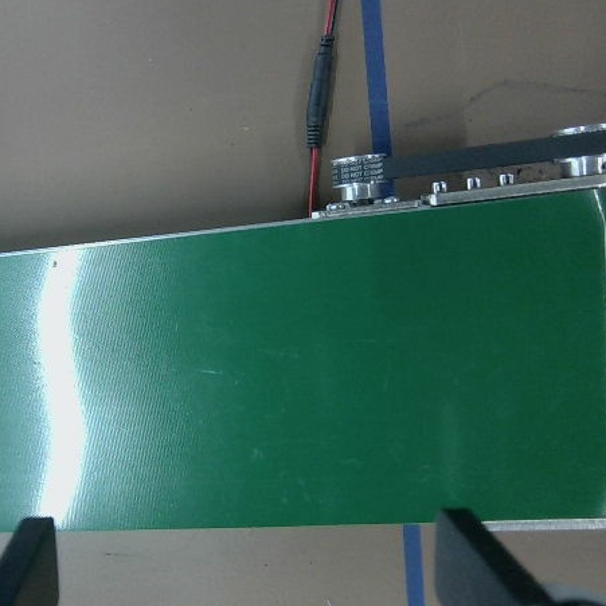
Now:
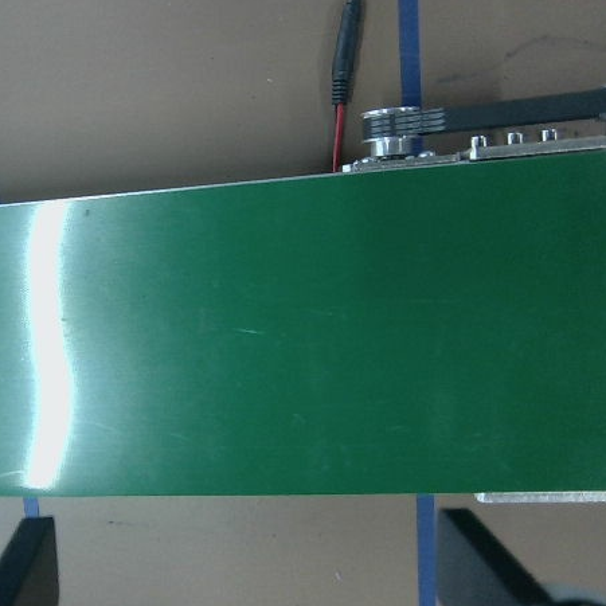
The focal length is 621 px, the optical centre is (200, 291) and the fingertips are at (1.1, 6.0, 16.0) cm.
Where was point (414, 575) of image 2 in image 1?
[403, 602]
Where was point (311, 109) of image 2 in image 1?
[287, 154]
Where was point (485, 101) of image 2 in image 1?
[448, 146]
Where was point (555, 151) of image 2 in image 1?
[511, 195]
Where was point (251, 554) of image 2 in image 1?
[244, 583]
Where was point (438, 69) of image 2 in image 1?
[406, 114]
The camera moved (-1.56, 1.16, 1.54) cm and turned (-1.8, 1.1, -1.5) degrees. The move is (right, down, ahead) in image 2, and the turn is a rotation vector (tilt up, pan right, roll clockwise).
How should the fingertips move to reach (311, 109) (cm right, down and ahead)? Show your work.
Same point in image 1: (287, 154)
Lens distortion: small
Corrected for the turn = (287, 154) rotated by (1.8, -1.1, 1.5) degrees = (279, 136)
Parallax in x = 279 − 311 = -32 px
Pixels from centre = 279 − 200 = 79 px
Depth = (focal length × move right − pixels from centre × move ahead) / parallax = (621 × (-1.56) − 79 × 1.54) / (-32) = (-968.76 − 121.66) / (-32) = -1090.42 / (-32) = 34.1 cm
Right of the camera = (x − centre x) × depth / focal length = (311 − 200) × 34.1 / 621 = 6.1 cm
Down from the camera = (y − centre y) × depth / focal length = (109 − 291) × 34.1 / 621 = -10.0 cm
Offset = (right, down, depth) − fingertips = (6.1, -10.0, 34.1) − (1.1, 6.0, 16.0) = (5.0, -16.0, 18.1) cm
Between the fingers? no
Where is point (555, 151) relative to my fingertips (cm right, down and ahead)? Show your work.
Same point in image 1: (511, 195)
Lens distortion: small
Corrected for the turn = (511, 195) rotated by (1.8, -1.1, 1.5) degrees = (500, 184)
Parallax in x = 500 − 555 = -55 px
Pixels from centre = 500 − 200 = 300 px
Depth = (focal length × move right − pixels from centre × move ahead) / parallax = (621 × (-1.56) − 300 × 1.54) / (-55) = (-968.76 − 462) / (-55) = -1430.76 / (-55) = 26.0 cm
Right of the camera = (x − centre x) × depth / focal length = (555 − 200) × 26.0 / 621 = 14.9 cm
Down from the camera = (y − centre y) × depth / focal length = (151 − 291) × 26.0 / 621 = -5.9 cm
Offset = (right, down, depth) − fingertips = (14.9, -5.9, 26.0) − (1.1, 6.0, 16.0) = (13.8, -11.9, 10.0) cm
Between the fingers? no
